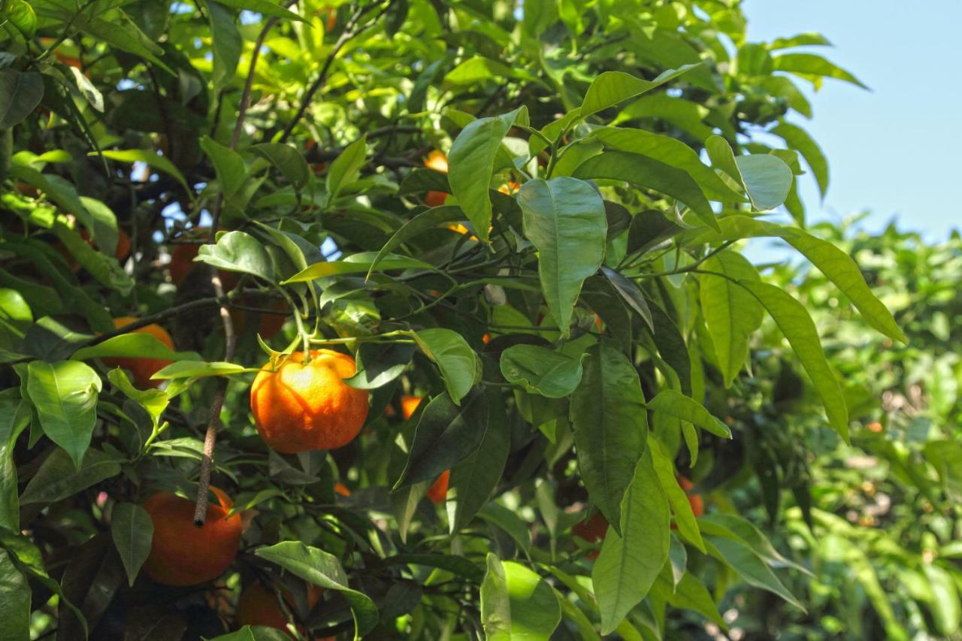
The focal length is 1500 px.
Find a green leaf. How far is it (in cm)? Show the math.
Pixel: (820, 260)
Edge pixels: (724, 218), (904, 335)
Span in pixels = √((904 − 724)² + (335 − 218)²) = 215 px
Physical span ≈ 12.2 cm
Depth = focal length × physical span / span in pixels = 1500 × 12.2 / 215 = 85.1 cm
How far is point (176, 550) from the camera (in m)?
0.92
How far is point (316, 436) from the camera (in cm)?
88.5
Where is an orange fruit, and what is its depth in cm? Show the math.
Pixel: (308, 403)
Edge pixels: (252, 411), (367, 394)
Span in pixels = √((367 − 252)² + (411 − 394)²) = 116 px
Physical span ≈ 6.8 cm
Depth = focal length × physical span / span in pixels = 1500 × 6.8 / 116 = 87.9 cm
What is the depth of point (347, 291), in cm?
86.2
